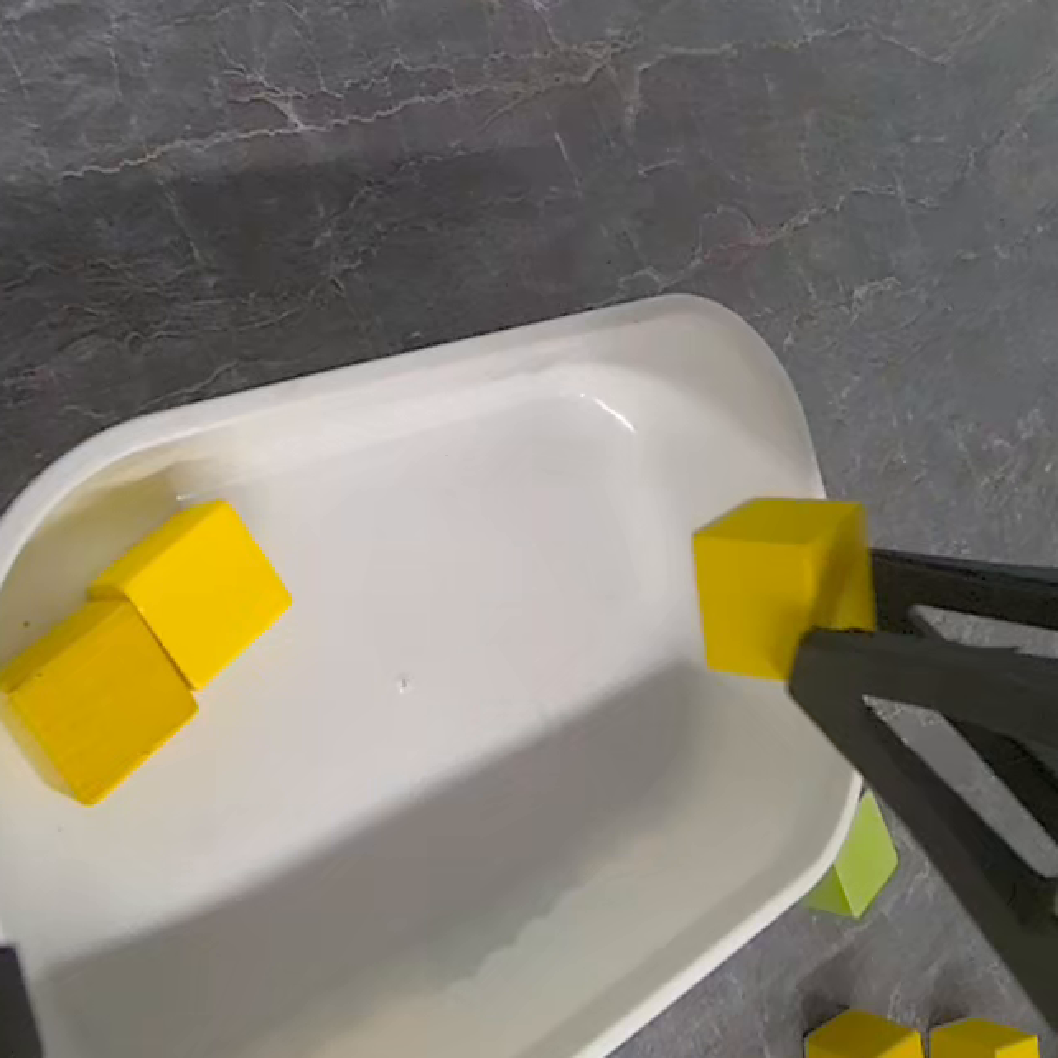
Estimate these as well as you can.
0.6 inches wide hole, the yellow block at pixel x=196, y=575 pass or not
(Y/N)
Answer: N.
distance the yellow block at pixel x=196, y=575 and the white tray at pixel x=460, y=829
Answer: Approx. 5 inches.
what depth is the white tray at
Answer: Approx. 13 inches.
